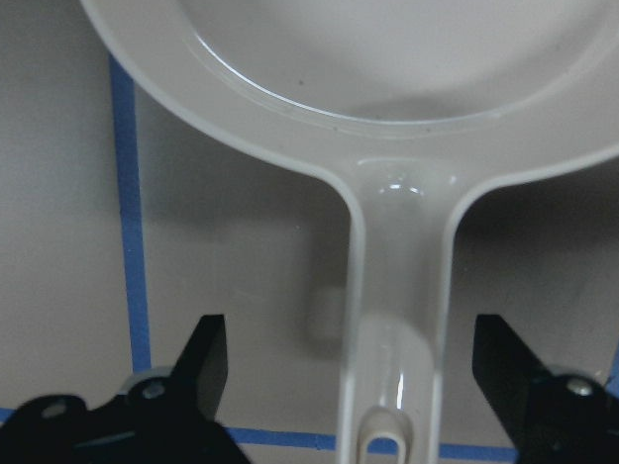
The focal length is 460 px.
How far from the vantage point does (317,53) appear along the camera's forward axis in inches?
7.41

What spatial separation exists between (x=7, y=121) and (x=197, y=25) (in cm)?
10.1

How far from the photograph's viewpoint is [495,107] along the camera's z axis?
193 mm

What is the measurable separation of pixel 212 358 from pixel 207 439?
32 millimetres

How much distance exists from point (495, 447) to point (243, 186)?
0.595ft

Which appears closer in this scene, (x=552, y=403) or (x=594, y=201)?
(x=552, y=403)

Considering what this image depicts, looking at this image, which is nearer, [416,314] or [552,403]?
[552,403]

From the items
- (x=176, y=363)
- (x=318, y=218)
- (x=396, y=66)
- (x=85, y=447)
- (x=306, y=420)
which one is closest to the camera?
(x=85, y=447)

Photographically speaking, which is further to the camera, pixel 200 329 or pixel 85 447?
pixel 200 329

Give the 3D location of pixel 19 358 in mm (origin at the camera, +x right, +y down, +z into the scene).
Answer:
(-152, 67, 240)

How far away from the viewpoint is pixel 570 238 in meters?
0.205

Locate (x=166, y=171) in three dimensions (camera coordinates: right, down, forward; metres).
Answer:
(-0.066, -0.028, 0.212)

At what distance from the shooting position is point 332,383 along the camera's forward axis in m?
0.229

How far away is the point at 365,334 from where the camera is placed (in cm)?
15.8

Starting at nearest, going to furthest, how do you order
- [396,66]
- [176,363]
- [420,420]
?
[176,363] < [420,420] < [396,66]

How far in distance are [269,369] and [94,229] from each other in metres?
0.110

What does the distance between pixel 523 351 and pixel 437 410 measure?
5.1 centimetres

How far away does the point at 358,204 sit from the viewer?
0.160 m

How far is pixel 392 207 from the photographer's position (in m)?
0.164

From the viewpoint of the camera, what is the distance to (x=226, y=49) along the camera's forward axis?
190 millimetres

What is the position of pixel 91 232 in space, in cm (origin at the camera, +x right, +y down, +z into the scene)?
(-10.5, 0.0, 22.2)

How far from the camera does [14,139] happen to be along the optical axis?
211 millimetres

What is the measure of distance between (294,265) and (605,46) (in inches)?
6.34
